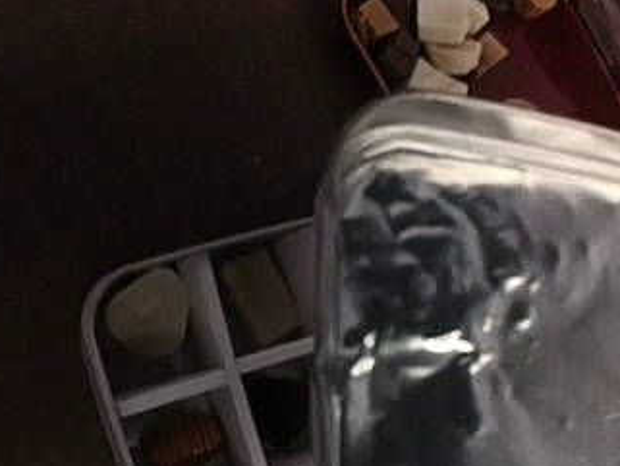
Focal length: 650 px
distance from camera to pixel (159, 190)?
0.278m
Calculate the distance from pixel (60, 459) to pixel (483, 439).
0.191m
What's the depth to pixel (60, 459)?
0.239m
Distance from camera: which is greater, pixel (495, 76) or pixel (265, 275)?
Pixel (495, 76)
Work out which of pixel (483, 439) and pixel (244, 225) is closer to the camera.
Pixel (483, 439)
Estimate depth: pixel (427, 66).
0.325m
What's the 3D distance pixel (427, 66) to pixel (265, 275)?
0.142m
